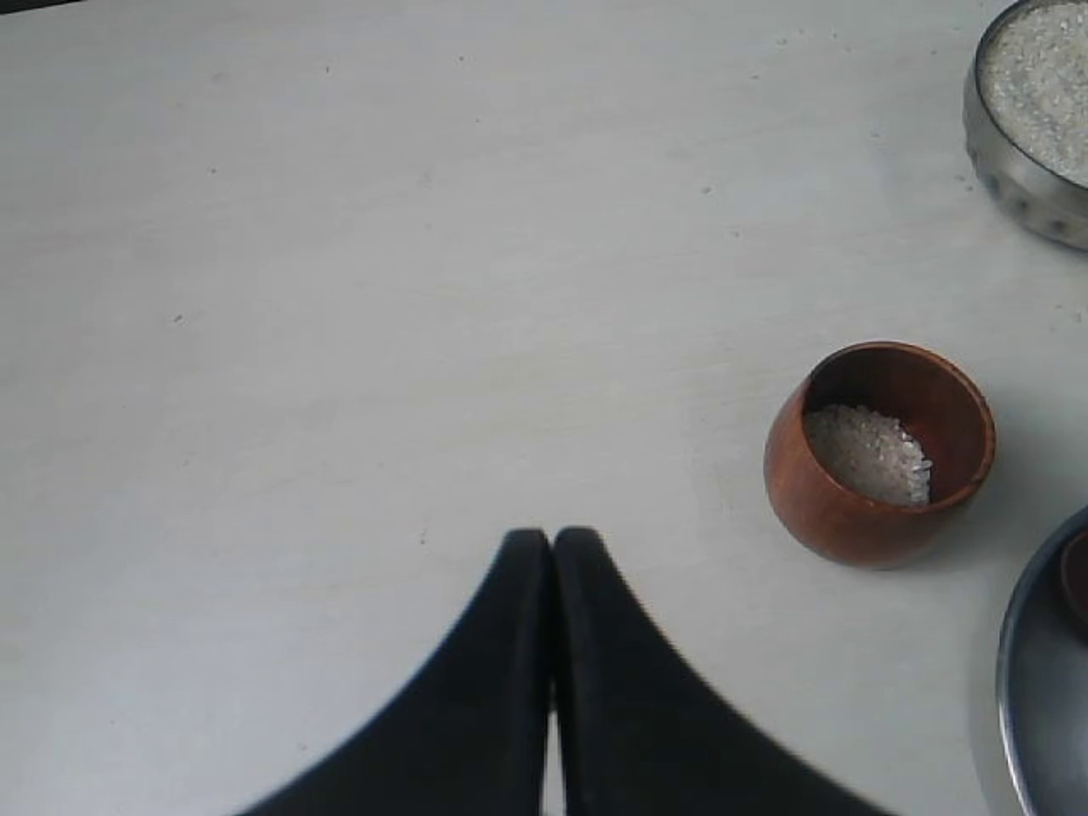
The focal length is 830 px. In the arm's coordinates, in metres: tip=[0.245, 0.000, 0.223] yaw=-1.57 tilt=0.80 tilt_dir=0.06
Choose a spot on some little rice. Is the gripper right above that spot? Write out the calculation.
Little rice: at (869, 454)
Spot straight below the gripper: (576, 704)
Gap right in the image ≈ 0.122 m
Gap up in the image ≈ 0.095 m
Image right, in the arm's axes = (cos(yaw), sin(yaw)) = (cos(-1.57), sin(-1.57)) = (0.001, -1.000)
Image up, in the arm's axes = (-sin(yaw), cos(yaw)) = (1.000, 0.001)
Move = gap right * image right + gap up * image up = 0.122 * (0.001, -1.000) + 0.095 * (1.000, 0.001) = (0.095, -0.122) m
Goal = tip + move = (0.245, 0.000) + (0.095, -0.122) = (0.340, -0.122) m
Distance to move = sqrt(0.095^2 + (-0.122)^2) = 0.155 m
Lined up (within 0.02 m)? 0.155 >= 0.02, so no
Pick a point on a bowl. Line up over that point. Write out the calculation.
Bowl: at (1027, 124)
Spot straight below the gripper: (576, 704)
Gap right in the image ≈ 0.208 m
Gap up in the image ≈ 0.244 m
Image right, in the arm's axes = (cos(yaw), sin(yaw)) = (cos(-1.57), sin(-1.57)) = (0.001, -1.000)
Image up, in the arm's axes = (-sin(yaw), cos(yaw)) = (1.000, 0.001)
Move = gap right * image right + gap up * image up = 0.208 * (0.001, -1.000) + 0.244 * (1.000, 0.001) = (0.244, -0.208) m
Goal = tip + move = (0.245, 0.000) + (0.244, -0.208) = (0.489, -0.208) m
Distance to move = sqrt(0.244^2 + (-0.208)^2) = 0.321 m
Lined up to begin with (within 0.02 m)? 0.321 >= 0.02, so no
